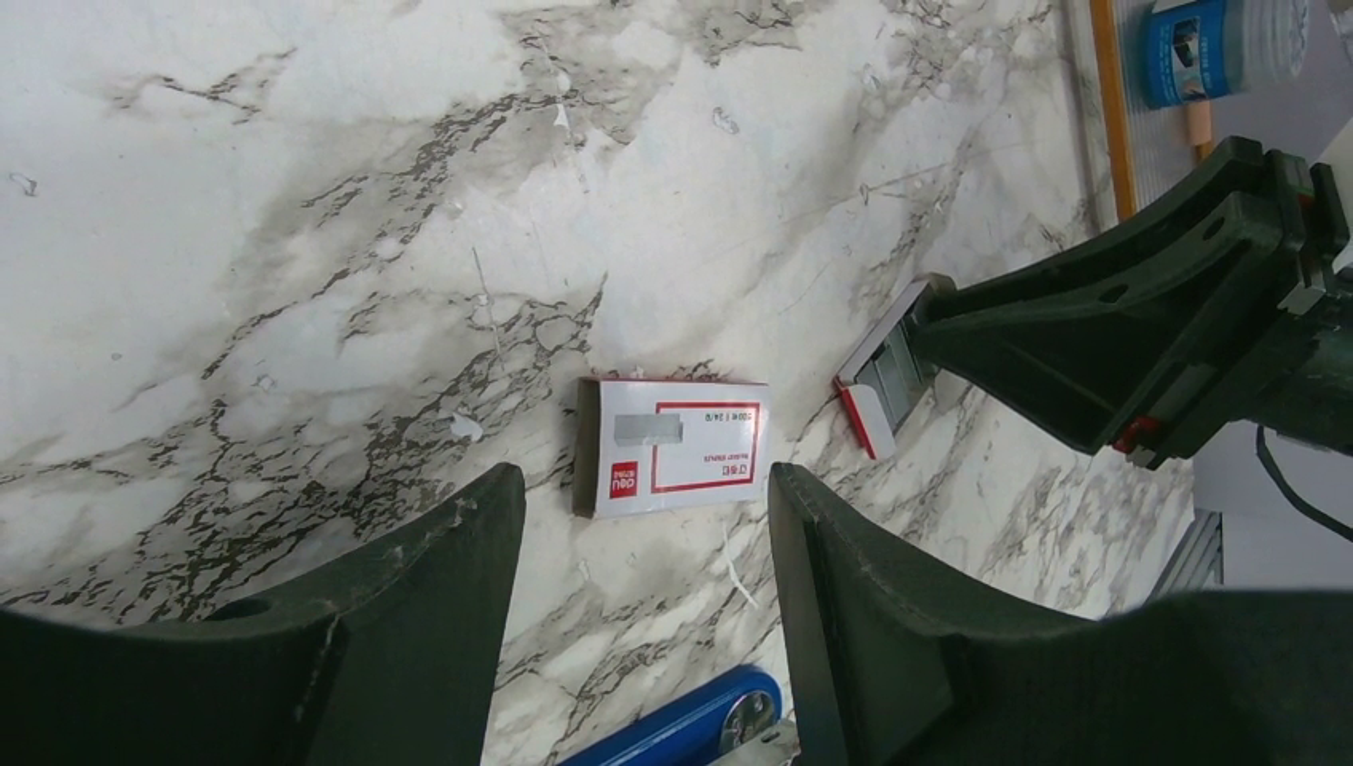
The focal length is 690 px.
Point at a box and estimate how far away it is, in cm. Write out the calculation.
Position in the image: (669, 454)
Endpoints: (670, 507), (674, 381)
Apparent size = √((674 - 670)² + (507 - 381)²) = 126 px
Physical size ≈ 3.8 cm
Distance from the camera = focal length × physical size / apparent size = 690 × 3.8 / 126 = 20.8 cm
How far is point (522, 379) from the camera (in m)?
0.184
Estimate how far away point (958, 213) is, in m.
0.324
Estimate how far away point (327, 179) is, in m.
0.149
